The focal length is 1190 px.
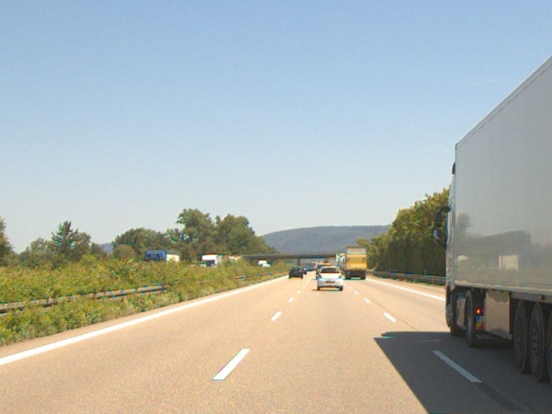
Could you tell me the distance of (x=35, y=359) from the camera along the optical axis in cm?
1943

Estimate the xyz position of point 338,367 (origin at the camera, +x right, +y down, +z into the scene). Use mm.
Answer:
(956, 2323, 18030)

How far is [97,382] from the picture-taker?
15723 mm

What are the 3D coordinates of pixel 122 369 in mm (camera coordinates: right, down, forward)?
(-2236, 2272, 17551)

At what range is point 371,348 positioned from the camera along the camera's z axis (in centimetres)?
2239

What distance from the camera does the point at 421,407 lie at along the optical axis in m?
12.8

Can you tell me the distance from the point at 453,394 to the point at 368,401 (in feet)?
4.10

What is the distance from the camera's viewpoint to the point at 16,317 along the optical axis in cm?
2386

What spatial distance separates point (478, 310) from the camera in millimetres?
22085

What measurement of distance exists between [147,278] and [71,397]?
116ft

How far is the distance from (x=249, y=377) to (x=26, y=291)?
11.1m

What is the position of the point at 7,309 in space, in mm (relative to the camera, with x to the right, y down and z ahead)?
(-5485, 2021, 24777)

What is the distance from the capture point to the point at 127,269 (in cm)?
4150

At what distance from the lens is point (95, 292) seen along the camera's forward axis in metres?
34.1

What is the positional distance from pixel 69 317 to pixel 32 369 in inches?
428

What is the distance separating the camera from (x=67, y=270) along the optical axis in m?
32.5
